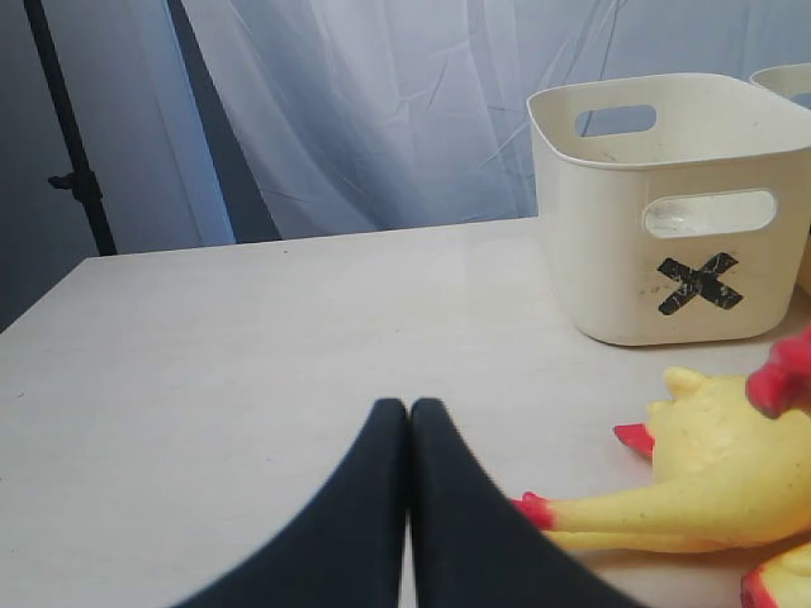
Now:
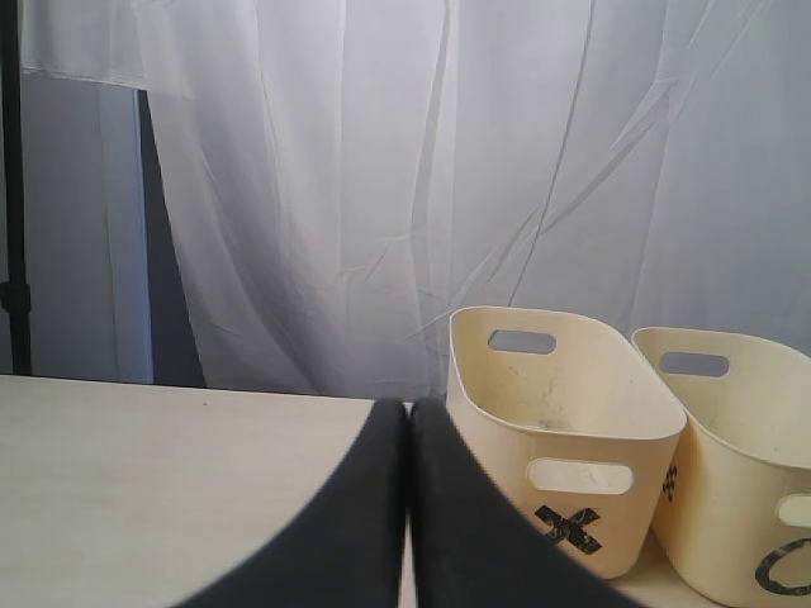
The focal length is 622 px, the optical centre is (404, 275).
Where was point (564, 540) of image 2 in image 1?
[696, 296]
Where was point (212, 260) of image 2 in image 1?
[267, 124]
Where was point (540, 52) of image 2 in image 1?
out of view
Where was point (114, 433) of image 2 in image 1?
[201, 287]
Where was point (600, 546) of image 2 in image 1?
[740, 297]
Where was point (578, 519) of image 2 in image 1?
[711, 269]
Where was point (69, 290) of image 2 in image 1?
[141, 188]
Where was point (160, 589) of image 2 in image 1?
[266, 403]
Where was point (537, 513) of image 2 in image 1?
[661, 269]
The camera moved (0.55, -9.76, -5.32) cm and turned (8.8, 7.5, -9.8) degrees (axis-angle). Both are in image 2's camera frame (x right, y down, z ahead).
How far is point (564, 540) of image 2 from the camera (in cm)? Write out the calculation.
Same point in image 1: (696, 296)
Lens distortion: small
Corrected for the turn = (696, 296) rotated by (-8.8, -7.5, 9.8) degrees = (592, 431)
Parallax in y = 431 - 540 = -109 px
Pixels from centre = 431 - 275 = 156 px
Depth = (focal length · move down - pixels from centre · move ahead) / parallax = (622 · (-9.76) - 156 · (-5.32)) / (-109) = (-6070.72 - (-829.92)) / (-109) = -5240.8 / (-109) = 48.1 cm
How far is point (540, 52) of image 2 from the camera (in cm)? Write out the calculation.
Same point in image 1: out of view, so can't triangulate
Depth ≈ 74.0 cm
